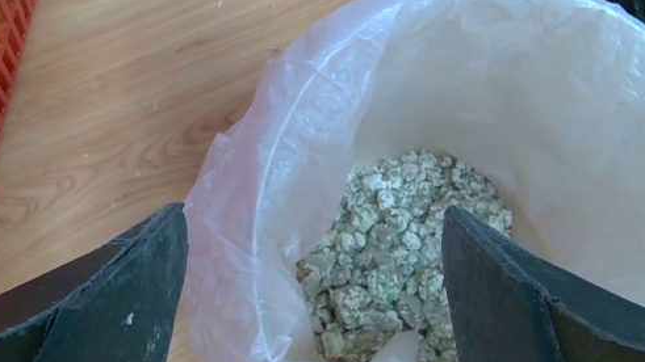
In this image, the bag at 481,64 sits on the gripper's right.
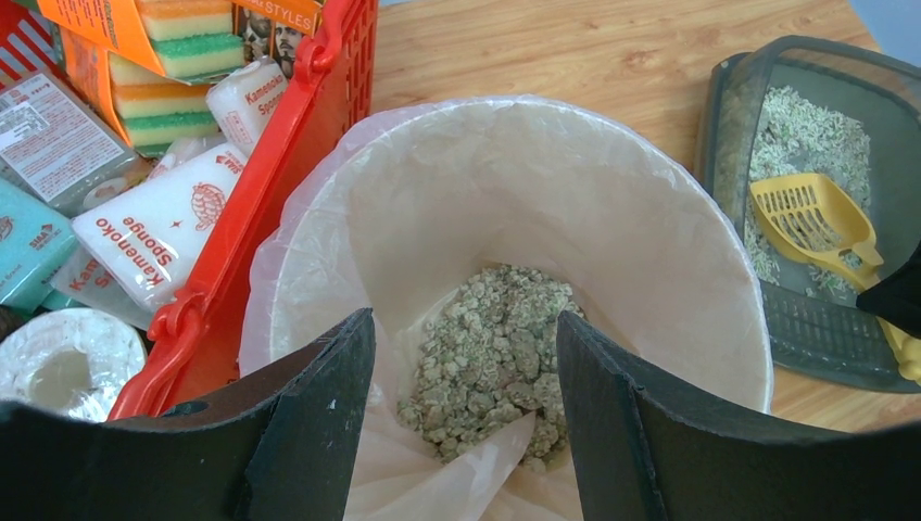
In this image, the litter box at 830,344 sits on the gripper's right.
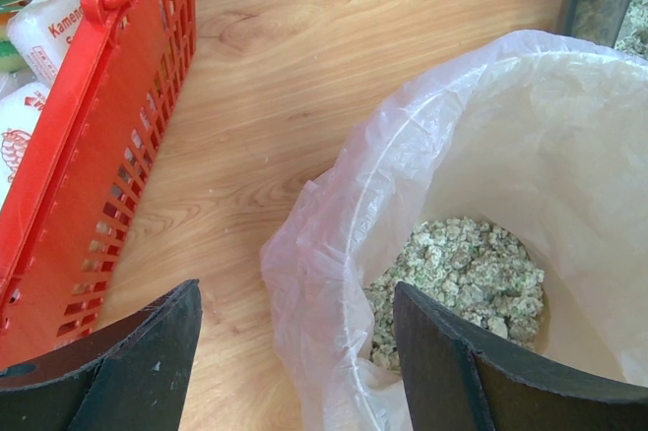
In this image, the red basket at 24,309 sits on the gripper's left.
